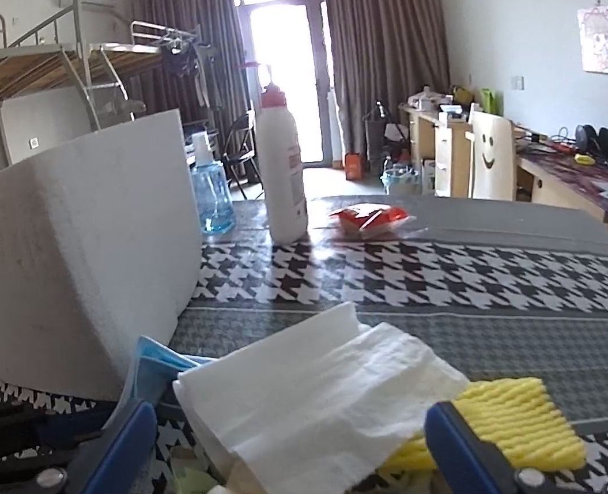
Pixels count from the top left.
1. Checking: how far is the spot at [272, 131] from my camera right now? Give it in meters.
Roughly 0.336 m
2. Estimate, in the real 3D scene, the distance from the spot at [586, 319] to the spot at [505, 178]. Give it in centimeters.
Roughly 84.1 cm
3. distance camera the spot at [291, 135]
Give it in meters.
Roughly 0.342 m
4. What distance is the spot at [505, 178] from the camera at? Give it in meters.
Roughly 0.927 m
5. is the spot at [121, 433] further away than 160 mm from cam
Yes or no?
No
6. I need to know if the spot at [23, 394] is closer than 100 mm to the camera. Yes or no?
No
